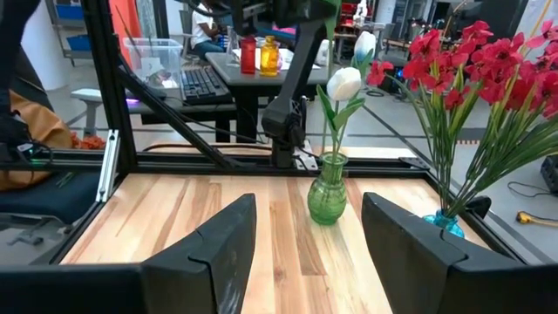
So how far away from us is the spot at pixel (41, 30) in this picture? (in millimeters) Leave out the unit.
3557
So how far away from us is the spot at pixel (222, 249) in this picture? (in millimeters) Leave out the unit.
67
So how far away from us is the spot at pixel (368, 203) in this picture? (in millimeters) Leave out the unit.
101
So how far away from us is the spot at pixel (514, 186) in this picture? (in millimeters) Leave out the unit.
2490
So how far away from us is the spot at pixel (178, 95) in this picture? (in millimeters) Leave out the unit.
958
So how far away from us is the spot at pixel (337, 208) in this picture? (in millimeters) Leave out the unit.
524
